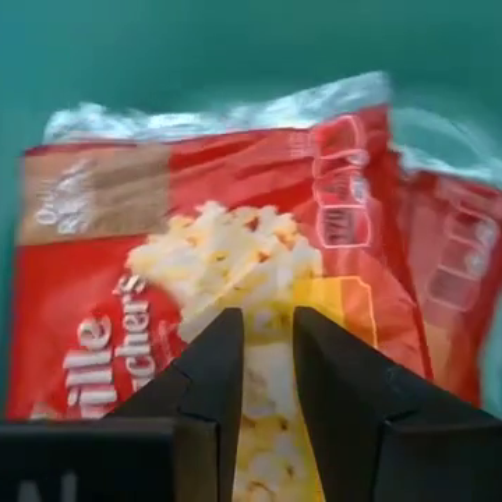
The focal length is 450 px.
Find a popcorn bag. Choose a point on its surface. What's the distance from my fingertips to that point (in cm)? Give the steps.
Where the fingertips would meet: pixel (271, 335), depth ≈ 11.0 cm
Popcorn bag: pixel (200, 214), depth ≈ 12.3 cm
Ahead = object depth − fingertip depth = 12.3 − 11.0 = 1.3 cm
Right of the fingertips ≈ -1.8 cm
Down from the fingertips ≈ -3.0 cm
Distance = √(ahead² + right² + down²) = √(1.3² + (-1.8)² + (-3.0)²) = 3.7 cm
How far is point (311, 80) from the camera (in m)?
0.153
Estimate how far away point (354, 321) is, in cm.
11.3
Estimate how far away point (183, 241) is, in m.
0.120
